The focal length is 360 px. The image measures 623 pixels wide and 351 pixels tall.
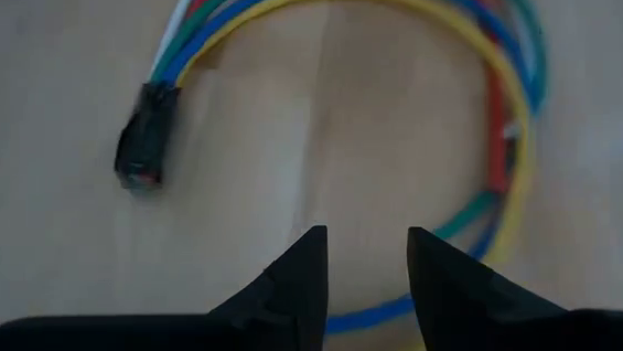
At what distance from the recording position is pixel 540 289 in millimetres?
137

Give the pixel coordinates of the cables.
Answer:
[496, 119]

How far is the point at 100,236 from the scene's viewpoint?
141mm

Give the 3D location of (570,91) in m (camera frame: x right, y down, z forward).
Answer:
(0.131, -0.043, 0.173)

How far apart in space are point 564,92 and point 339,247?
13.9 cm

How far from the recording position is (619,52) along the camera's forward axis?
0.181 meters

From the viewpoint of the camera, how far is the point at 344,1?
7.30 inches

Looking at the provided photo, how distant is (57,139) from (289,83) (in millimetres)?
104

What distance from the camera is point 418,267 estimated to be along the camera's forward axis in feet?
0.292

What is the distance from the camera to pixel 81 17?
0.180m

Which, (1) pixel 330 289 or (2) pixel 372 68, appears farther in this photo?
(2) pixel 372 68

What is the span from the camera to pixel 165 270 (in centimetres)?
13.6

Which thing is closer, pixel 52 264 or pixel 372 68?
pixel 52 264

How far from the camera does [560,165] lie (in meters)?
0.163

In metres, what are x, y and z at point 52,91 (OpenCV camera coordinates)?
(-0.119, -0.039, 0.171)

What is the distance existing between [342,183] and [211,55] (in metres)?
0.089

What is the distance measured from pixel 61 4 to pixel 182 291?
15.3 centimetres

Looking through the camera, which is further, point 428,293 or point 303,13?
point 303,13
